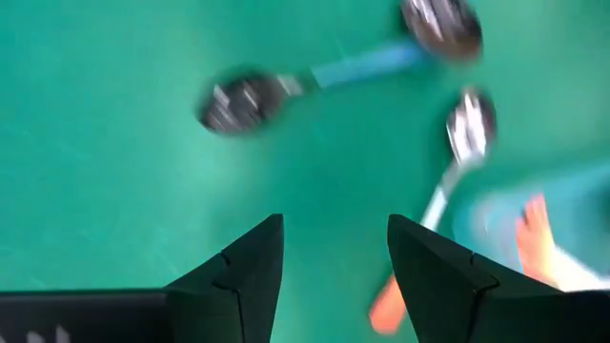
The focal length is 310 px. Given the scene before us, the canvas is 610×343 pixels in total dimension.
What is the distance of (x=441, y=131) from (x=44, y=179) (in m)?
0.241

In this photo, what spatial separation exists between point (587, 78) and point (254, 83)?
0.220m

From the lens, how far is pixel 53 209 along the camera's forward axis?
0.177 m

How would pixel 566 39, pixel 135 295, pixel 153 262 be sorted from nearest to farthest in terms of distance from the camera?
pixel 135 295, pixel 153 262, pixel 566 39

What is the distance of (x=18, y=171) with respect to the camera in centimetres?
17.6

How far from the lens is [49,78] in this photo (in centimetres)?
17.9

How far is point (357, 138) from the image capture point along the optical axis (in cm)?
19.3

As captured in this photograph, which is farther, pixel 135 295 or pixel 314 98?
pixel 314 98

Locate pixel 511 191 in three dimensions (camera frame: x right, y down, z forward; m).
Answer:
(0.131, 0.011, 0.197)

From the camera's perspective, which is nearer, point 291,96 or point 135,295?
point 135,295

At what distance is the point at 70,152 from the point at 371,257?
18.9 centimetres

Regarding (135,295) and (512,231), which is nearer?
(135,295)

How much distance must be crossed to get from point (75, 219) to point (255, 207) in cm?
10.4

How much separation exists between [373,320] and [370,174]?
89mm

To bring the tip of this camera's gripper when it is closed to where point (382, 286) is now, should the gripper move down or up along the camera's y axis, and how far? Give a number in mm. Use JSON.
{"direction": "down", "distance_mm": 49}

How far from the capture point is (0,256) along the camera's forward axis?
0.175 meters

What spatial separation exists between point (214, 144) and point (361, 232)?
104 mm

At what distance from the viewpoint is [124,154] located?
0.181 m

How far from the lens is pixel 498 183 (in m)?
0.198

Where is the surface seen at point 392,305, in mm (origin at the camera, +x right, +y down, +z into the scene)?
(51, 80, 188)

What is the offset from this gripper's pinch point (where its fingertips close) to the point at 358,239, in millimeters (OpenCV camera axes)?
(21, 21, 79)

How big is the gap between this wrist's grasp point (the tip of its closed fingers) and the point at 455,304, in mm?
49

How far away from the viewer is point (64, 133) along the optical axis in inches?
7.04

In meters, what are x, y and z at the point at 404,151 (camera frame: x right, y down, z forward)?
(0.061, -0.014, 0.194)

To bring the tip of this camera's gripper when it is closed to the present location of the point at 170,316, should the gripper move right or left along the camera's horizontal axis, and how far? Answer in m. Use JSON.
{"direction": "left", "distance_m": 0.026}

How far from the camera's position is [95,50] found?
18.2 centimetres

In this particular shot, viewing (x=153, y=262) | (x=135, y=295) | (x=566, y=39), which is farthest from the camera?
(x=566, y=39)
